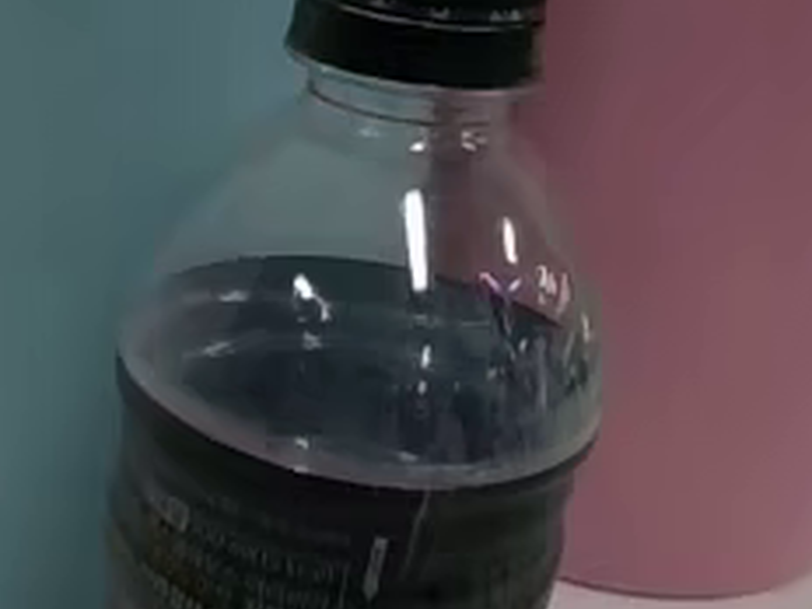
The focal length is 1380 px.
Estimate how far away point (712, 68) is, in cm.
29.3
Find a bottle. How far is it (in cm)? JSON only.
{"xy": [355, 432], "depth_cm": 16.8}
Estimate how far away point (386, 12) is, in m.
0.158
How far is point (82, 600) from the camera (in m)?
0.292
